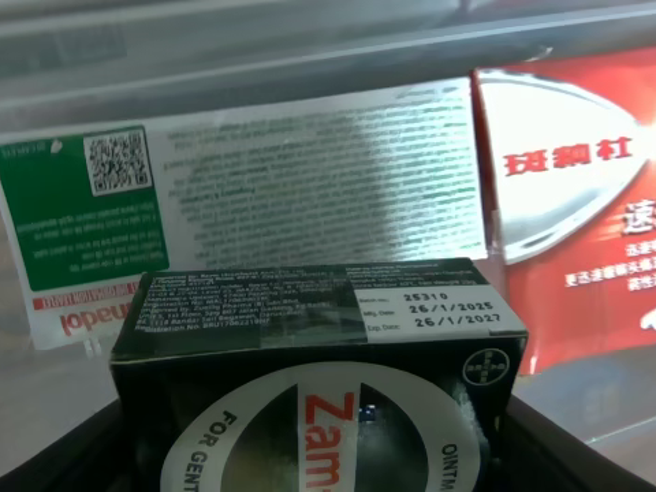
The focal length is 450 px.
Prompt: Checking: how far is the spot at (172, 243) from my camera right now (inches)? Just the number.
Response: 4.2

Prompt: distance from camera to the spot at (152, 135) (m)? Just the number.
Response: 0.101

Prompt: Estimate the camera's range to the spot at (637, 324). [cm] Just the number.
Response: 13.1

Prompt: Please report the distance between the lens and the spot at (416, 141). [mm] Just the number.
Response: 116

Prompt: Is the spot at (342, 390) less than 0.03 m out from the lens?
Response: no

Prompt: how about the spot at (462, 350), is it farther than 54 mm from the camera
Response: yes

